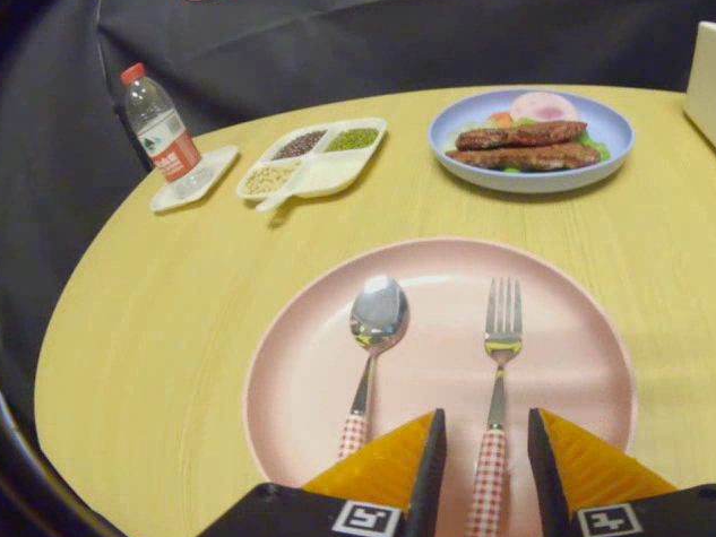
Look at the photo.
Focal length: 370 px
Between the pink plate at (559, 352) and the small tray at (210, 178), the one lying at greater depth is the small tray.
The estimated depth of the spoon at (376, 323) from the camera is 21.7 centimetres.
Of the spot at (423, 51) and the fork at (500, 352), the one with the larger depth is the spot at (423, 51).
